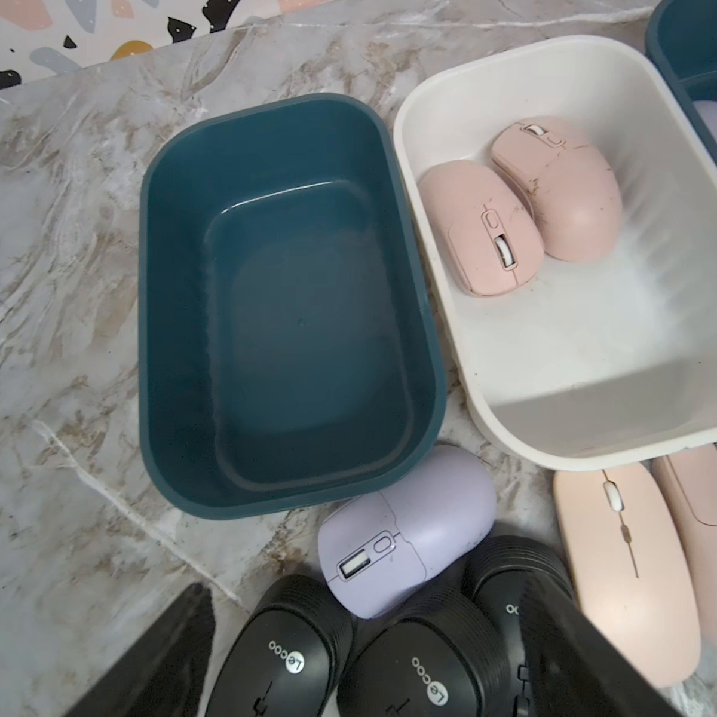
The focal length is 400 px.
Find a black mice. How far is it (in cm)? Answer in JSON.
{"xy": [284, 665], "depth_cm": 20.6}
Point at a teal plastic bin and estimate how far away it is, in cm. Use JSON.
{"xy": [291, 377], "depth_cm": 27.6}
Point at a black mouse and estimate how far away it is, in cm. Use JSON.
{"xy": [506, 558], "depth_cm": 21.3}
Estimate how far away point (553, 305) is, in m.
0.273
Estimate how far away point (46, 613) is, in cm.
25.7
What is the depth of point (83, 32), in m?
0.391
